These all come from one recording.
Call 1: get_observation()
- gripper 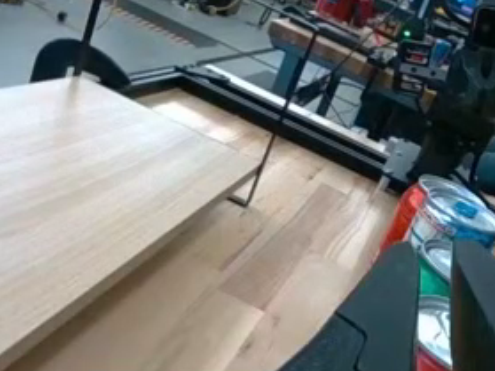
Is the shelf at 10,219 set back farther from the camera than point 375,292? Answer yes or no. Yes
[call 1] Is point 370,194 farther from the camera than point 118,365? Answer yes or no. Yes
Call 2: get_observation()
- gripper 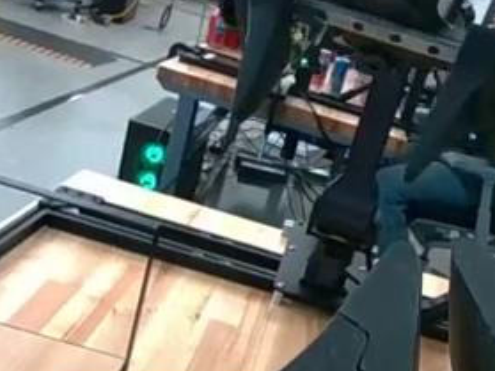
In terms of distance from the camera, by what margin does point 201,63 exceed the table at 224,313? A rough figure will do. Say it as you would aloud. One hundred twenty-four centimetres
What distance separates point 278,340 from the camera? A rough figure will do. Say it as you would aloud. Sixty-eight centimetres
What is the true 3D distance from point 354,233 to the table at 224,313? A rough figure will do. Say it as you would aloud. Eighteen centimetres
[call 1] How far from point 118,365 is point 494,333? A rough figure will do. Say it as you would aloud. Thirty centimetres
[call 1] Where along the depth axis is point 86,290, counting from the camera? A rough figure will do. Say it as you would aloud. Thirty-one centimetres
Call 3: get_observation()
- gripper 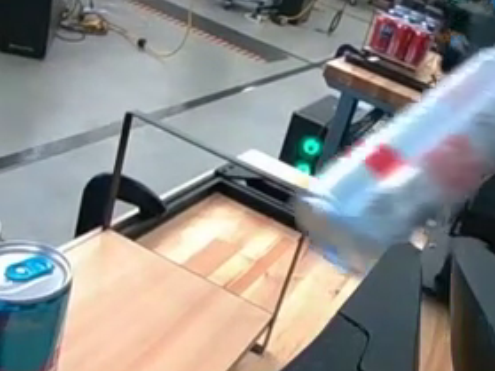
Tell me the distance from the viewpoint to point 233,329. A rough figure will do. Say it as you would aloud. Fifty-five centimetres
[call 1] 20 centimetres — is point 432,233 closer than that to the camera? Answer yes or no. No
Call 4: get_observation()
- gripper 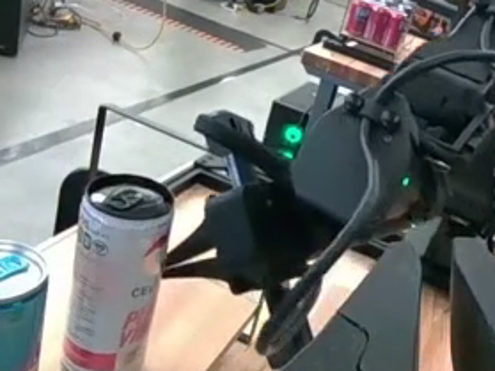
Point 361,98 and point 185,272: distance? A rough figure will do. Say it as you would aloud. Twenty centimetres
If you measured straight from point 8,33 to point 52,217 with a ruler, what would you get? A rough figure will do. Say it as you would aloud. One hundred seventy-five centimetres
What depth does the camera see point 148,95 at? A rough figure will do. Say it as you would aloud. Three hundred fifty-five centimetres
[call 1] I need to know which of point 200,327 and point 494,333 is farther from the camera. Point 200,327
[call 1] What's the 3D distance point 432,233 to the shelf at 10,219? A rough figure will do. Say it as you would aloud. Twenty-four centimetres
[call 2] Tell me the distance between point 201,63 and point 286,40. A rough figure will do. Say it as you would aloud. One hundred seventy-one centimetres
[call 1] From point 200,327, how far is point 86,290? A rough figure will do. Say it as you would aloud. Ten centimetres
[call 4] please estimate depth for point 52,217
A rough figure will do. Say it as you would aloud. Two hundred twenty-six centimetres
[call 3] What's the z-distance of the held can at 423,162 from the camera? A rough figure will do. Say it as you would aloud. Twenty-eight centimetres
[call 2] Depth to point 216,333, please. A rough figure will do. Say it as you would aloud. Sixty-seven centimetres
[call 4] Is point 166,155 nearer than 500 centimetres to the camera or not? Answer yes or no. Yes
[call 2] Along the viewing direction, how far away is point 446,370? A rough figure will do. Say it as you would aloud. Sixty-nine centimetres
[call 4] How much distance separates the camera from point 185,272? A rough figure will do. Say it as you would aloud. Forty-four centimetres
